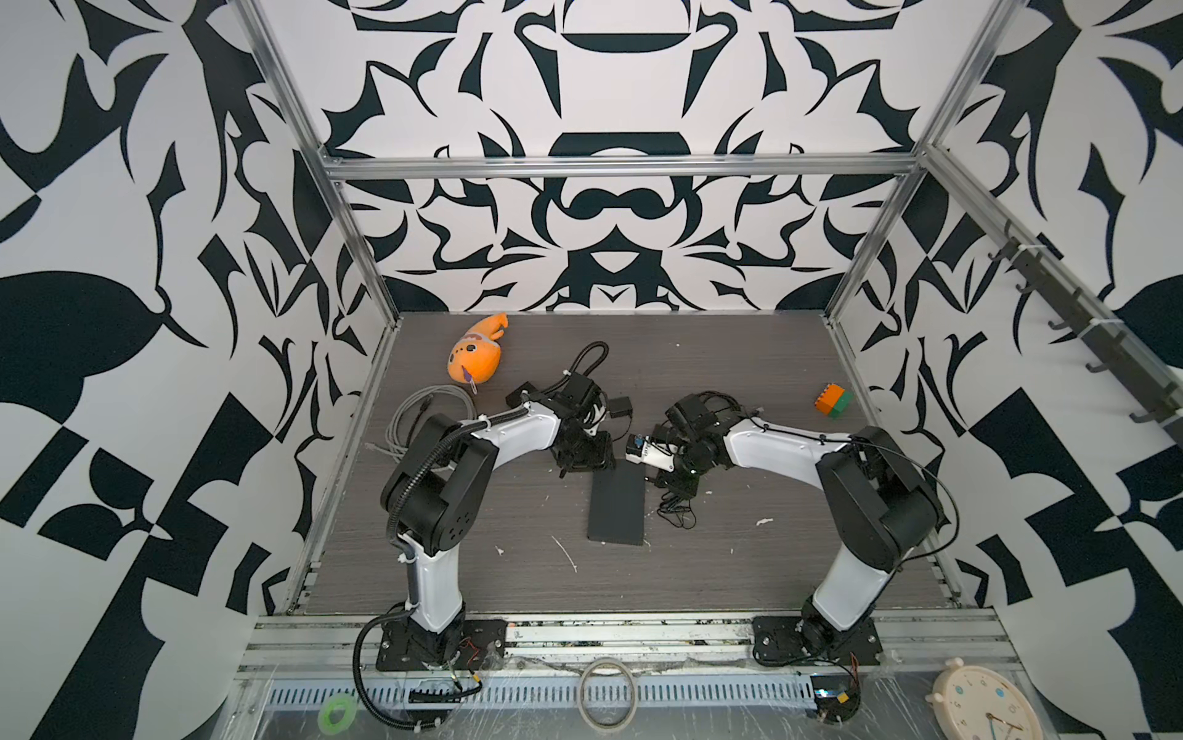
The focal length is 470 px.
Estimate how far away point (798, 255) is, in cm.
115.9
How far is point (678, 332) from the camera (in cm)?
126.8
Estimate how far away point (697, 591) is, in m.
0.810
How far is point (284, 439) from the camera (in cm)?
86.1
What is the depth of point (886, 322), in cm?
107.7
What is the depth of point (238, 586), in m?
0.735
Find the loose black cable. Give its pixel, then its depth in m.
(427, 398), 1.052 m
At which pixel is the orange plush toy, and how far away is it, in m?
(474, 358), 1.037 m
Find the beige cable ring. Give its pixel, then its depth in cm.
(599, 663), 72.0 cm
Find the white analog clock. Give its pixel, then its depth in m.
(973, 691), 0.693 m
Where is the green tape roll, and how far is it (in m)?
(342, 707), 0.696 m
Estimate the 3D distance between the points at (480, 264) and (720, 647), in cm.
94.2
